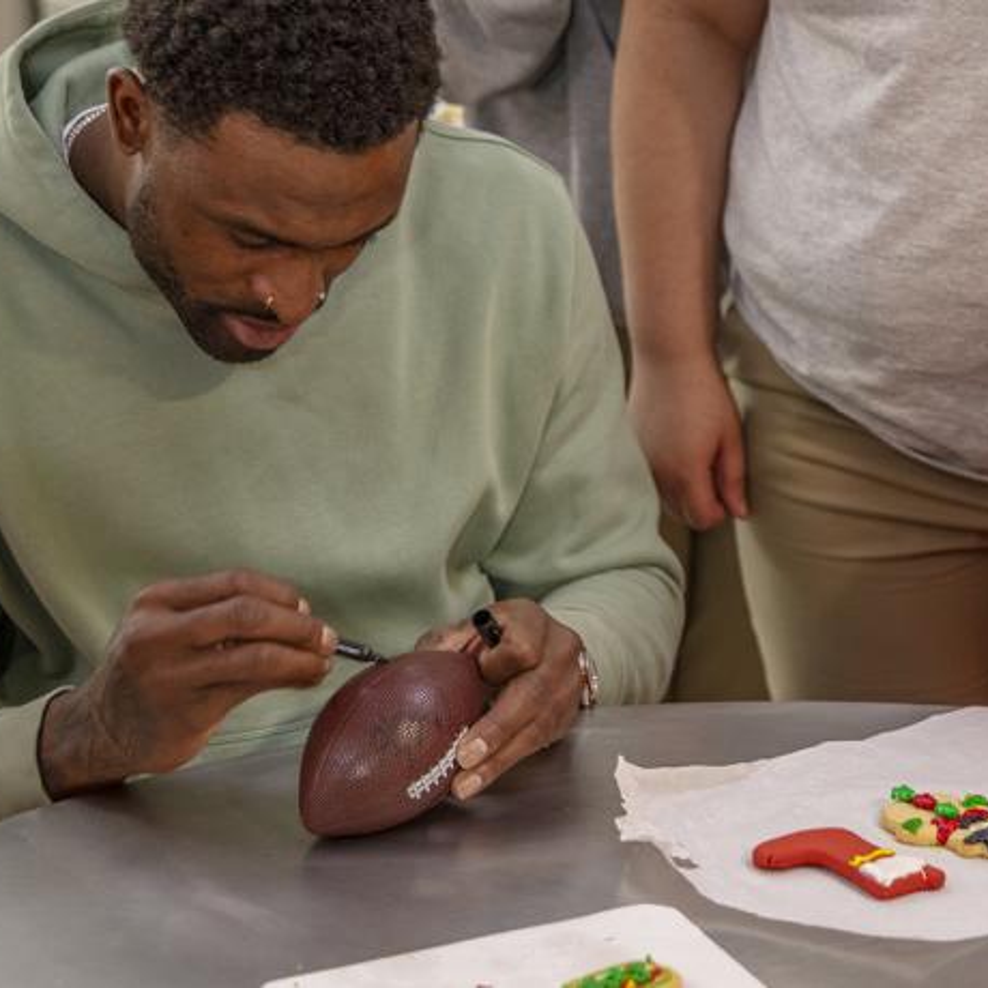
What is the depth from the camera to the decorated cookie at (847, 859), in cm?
131.5
